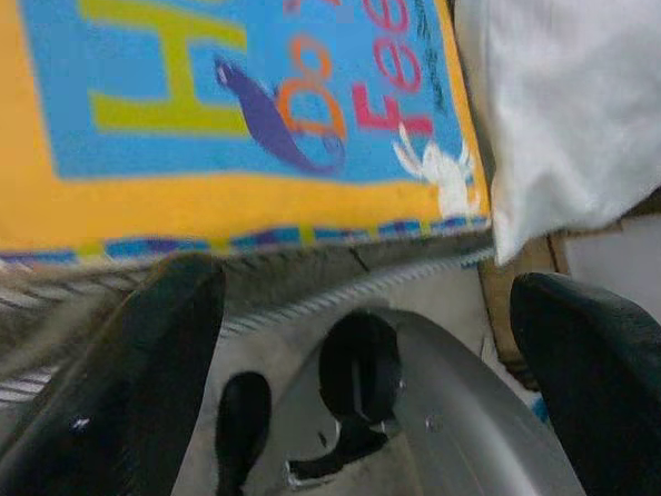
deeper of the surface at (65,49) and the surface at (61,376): The surface at (65,49).
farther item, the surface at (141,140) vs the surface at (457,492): The surface at (457,492).
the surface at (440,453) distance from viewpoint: 260 millimetres.
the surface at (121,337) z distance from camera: 66 millimetres.
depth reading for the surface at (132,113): 124 millimetres.
